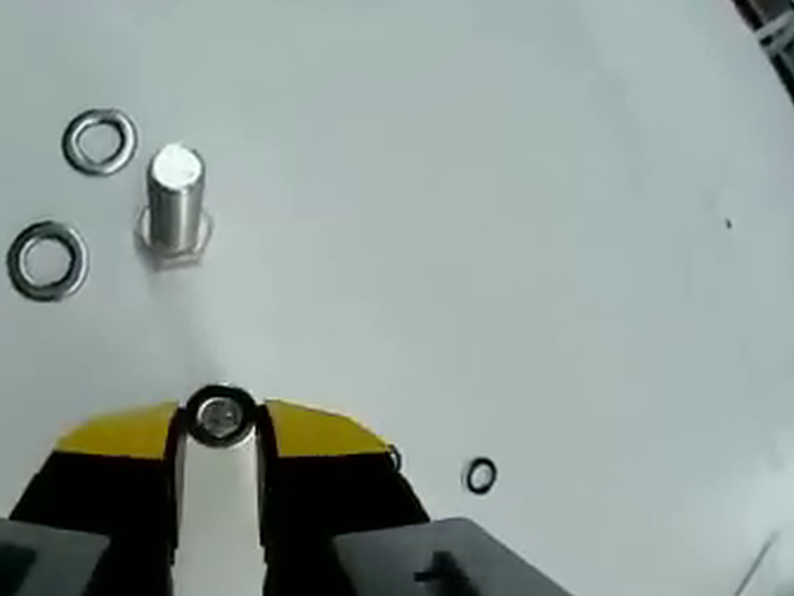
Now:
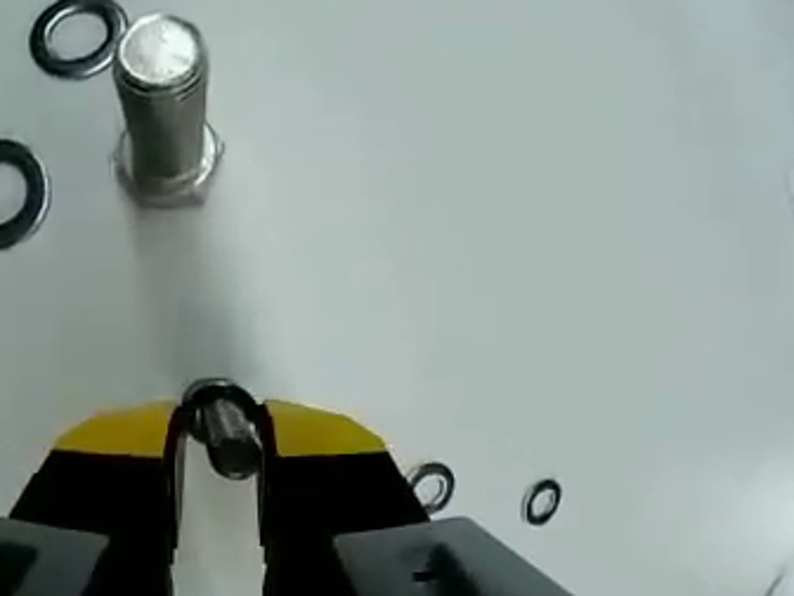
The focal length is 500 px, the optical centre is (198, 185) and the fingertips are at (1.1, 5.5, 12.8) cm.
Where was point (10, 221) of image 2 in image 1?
[59, 281]
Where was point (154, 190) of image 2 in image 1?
[165, 255]
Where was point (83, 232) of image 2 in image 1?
[114, 288]
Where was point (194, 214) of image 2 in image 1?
[195, 271]
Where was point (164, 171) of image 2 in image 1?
[172, 243]
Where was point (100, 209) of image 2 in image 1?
[126, 270]
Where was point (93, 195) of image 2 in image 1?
[120, 261]
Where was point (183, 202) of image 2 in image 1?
[186, 263]
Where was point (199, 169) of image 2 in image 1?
[197, 239]
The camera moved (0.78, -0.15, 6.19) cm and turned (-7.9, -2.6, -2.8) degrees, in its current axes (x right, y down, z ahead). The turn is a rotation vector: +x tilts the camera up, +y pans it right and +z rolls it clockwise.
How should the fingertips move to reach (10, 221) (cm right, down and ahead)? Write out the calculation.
Match in image 1: (59, 281)
Lens distortion: small
With the camera's turn undone = (59, 281) rotated by (7.9, 2.6, 2.8) degrees = (82, 204)
Parallax in x = 82 - 10 = 72 px
Pixels from centre = 82 - 198 = -116 px
Depth = (focal length × move right - pixels from centre × move ahead) / parallax = (500 × 0.78 - (-116) × 6.19) / 72 = (390 - (-718.04)) / 72 = 1108.04 / 72 = 15.4 cm
Right of the camera ≈ -6.1 cm
Down from the camera ≈ 1.2 cm
From the fingertips = (right, down, depth) - fingertips = (-6.1, 1.2, 15.4) - (1.1, 5.5, 12.8) = (-7.2, -4.3, 2.6) cm
Would the fingertips close on that exact spot? no
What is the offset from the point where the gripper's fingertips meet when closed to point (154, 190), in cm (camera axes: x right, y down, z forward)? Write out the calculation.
Match in image 1: (165, 255)
Lens distortion: small
With the camera's turn undone = (165, 255) rotated by (7.9, 2.6, 2.8) degrees = (186, 184)
Parallax in x = 186 - 154 = 32 px
Pixels from centre = 186 - 198 = -12 px
Depth = (focal length × move right - pixels from centre × move ahead) / parallax = (500 × 0.78 - (-12) × 6.19) / 32 = (390 - (-74.28)) / 32 = 464.28 / 32 = 14.5 cm
Right of the camera = (x - centre x) × depth / focal length = (154 - 198) × 14.5 / 500 = -1.3 cm
Down from the camera = (y - centre y) × depth / focal length = (190 - 185) × 14.5 / 500 = 0.1 cm
From the fingertips = (right, down, depth) - fingertips = (-1.3, 0.1, 14.5) - (1.1, 5.5, 12.8) = (-2.4, -5.4, 1.7) cm
Would the fingertips close on that exact spot? no
